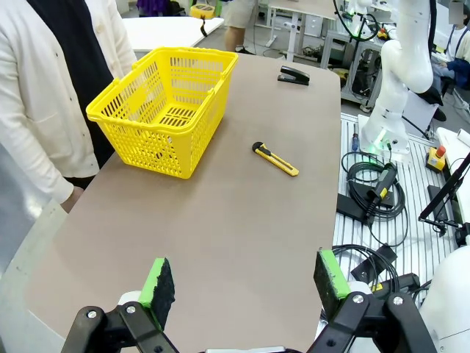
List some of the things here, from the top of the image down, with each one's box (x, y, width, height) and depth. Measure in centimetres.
- white table: [123, 17, 101, 35], 132.8 cm
- yellow plastic basket: [87, 48, 151, 131], 77.1 cm
- white table: [432, 51, 17, 12], 163.7 cm
- black stapler: [278, 65, 32, 20], 92.9 cm
- white table: [436, 127, 34, 95], 84.0 cm
- yellow box cutter: [252, 142, 47, 34], 68.7 cm

